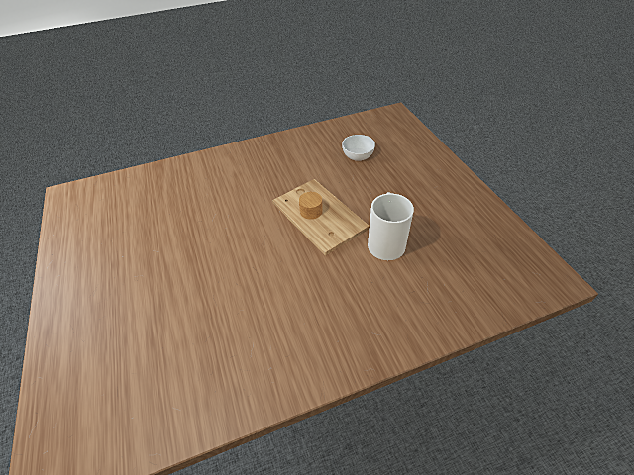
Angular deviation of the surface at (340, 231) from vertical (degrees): 90°
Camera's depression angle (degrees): 49°
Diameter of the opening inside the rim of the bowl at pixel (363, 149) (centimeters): 7.9cm
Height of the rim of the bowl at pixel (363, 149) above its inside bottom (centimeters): 3.2cm
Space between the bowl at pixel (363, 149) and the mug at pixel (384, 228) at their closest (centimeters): 19.6cm
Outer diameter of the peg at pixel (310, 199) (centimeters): 5.0cm
